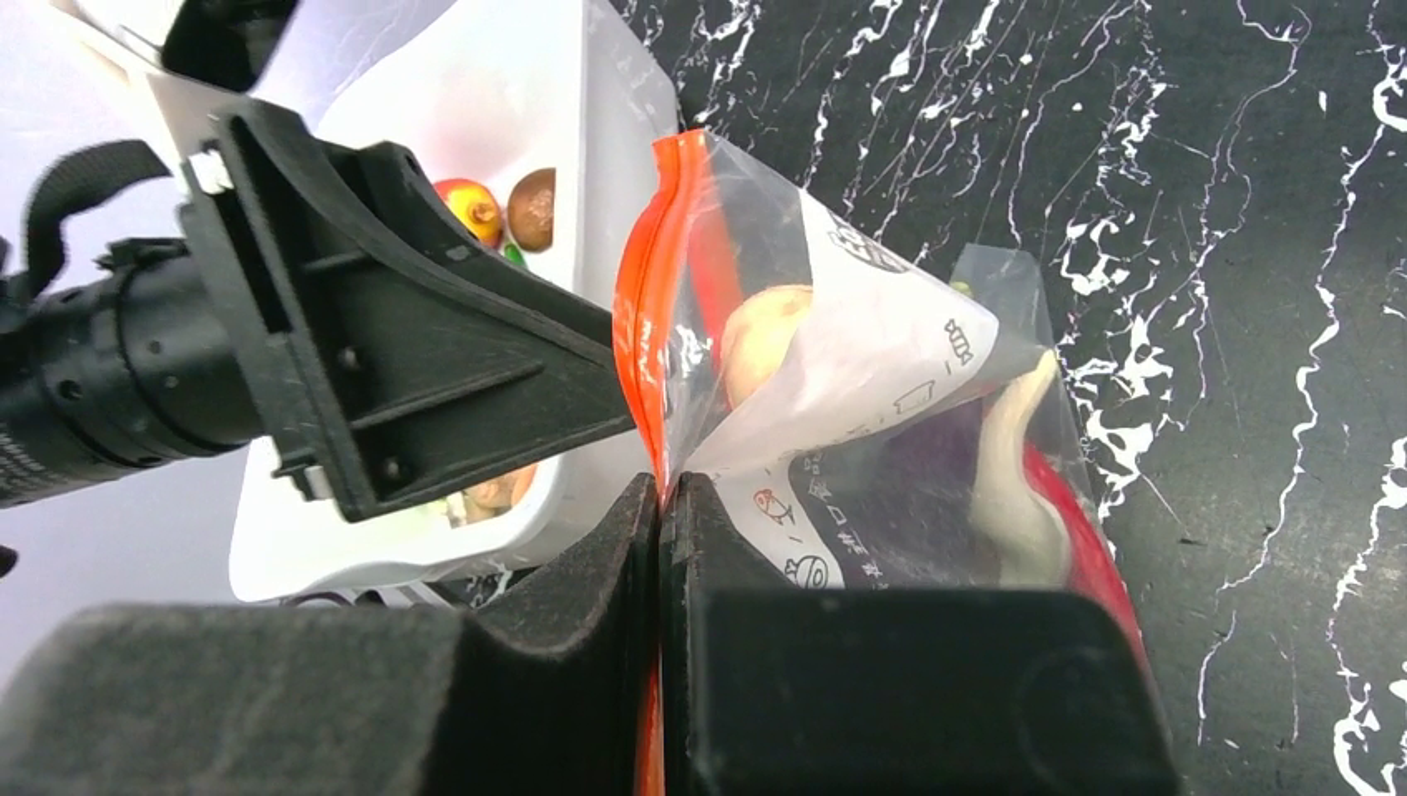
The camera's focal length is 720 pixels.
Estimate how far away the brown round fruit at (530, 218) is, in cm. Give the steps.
True span ≈ 6.5 cm
Endpoints: (529, 251), (532, 173)
Span in the image = sqrt((532 - 529)^2 + (251 - 173)^2) = 78 px
Distance from the camera = focal length * true span / span in the image = 720 * 6.5 / 78 = 60.0 cm
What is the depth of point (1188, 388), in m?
0.312
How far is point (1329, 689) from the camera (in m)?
0.259
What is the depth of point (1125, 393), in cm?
32.6
